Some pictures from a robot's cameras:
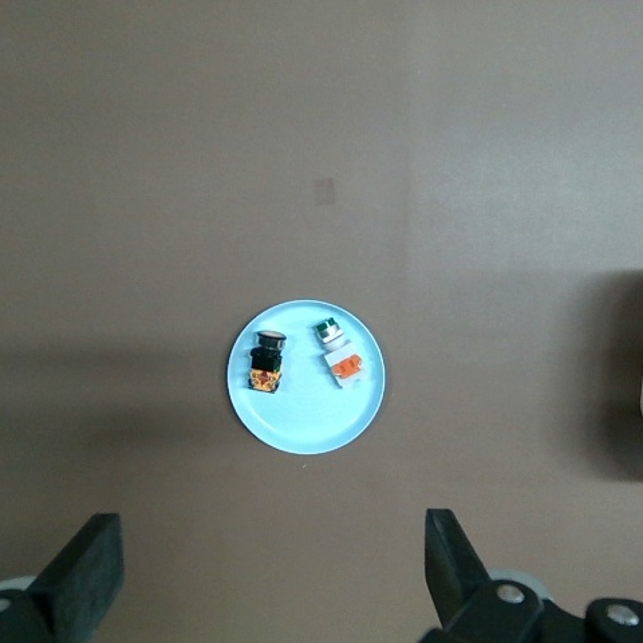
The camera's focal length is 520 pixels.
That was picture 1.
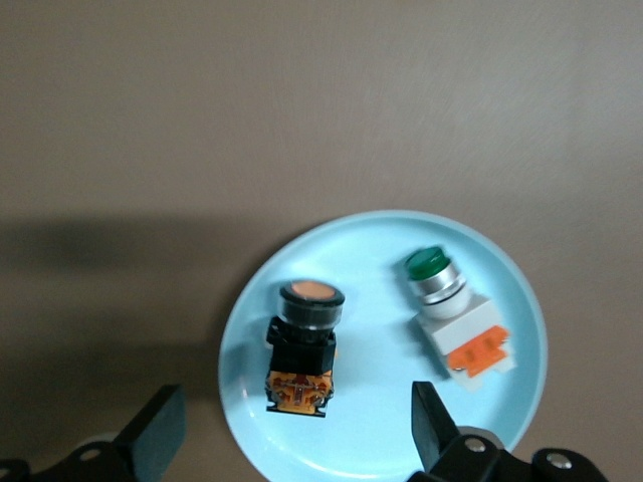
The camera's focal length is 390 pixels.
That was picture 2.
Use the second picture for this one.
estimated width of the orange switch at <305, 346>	3.5 cm
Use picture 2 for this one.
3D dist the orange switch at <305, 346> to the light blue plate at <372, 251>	6.4 cm
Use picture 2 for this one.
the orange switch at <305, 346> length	7.0 cm
